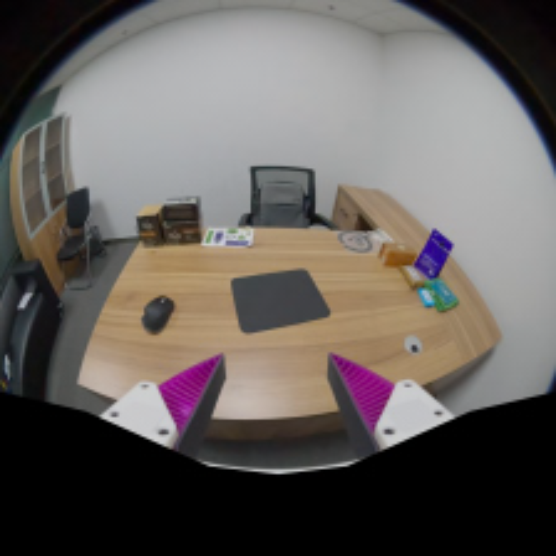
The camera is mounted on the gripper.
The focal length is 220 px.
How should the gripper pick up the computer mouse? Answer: Grasp it gently by its two sides and lift it straight up, avoiding pressure on the buttons.
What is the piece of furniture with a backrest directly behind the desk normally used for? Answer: Sitting at the desk.
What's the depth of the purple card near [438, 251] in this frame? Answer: around 0.718 m
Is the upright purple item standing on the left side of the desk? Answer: No, it is on the right side.
